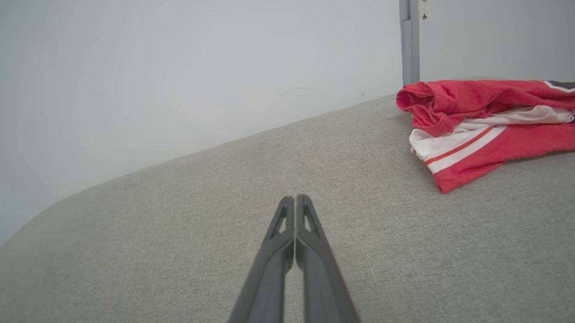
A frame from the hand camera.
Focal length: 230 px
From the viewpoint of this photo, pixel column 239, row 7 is 50.0cm away.
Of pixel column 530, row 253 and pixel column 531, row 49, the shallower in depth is pixel column 530, row 253.
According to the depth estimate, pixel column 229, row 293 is 19.5cm from the camera.
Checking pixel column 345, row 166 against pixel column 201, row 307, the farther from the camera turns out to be pixel column 345, row 166.
